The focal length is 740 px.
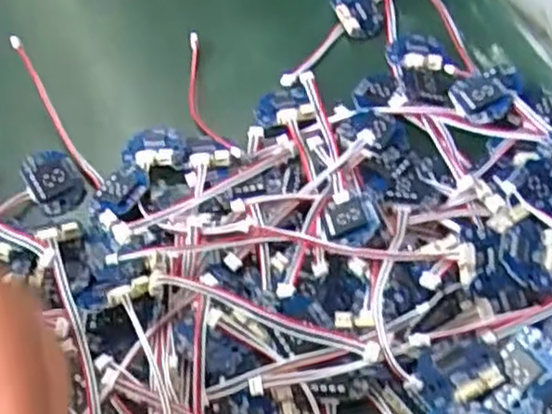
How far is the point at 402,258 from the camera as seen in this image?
0.930 feet

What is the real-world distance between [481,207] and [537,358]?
0.073 metres

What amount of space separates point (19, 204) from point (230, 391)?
5.30 inches

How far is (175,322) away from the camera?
0.936 feet

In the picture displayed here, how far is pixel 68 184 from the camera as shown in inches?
13.06

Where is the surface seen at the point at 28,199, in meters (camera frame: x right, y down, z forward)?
(-0.109, -0.003, 0.328)

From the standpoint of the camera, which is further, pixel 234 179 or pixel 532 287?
pixel 234 179

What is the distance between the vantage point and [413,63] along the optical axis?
0.368m

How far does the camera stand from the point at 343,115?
0.349 meters

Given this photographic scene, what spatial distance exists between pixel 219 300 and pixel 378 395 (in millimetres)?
68

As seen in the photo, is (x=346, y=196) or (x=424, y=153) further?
(x=424, y=153)

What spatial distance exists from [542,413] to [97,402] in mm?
154

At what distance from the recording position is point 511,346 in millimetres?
260

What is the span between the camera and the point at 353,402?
0.270 metres

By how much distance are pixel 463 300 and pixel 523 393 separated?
0.039 meters

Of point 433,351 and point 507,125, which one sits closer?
point 433,351

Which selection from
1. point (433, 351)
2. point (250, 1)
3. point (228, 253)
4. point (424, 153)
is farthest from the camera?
point (250, 1)

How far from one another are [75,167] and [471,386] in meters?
0.195

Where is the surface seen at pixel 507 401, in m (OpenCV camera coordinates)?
(0.078, 0.065, 0.251)

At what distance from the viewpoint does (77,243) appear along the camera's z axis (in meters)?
0.314

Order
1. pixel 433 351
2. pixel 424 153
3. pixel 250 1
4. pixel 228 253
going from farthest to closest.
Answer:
pixel 250 1
pixel 424 153
pixel 228 253
pixel 433 351

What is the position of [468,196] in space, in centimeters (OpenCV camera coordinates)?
(8.0, -0.4, 31.0)

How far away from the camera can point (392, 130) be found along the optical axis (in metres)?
0.336
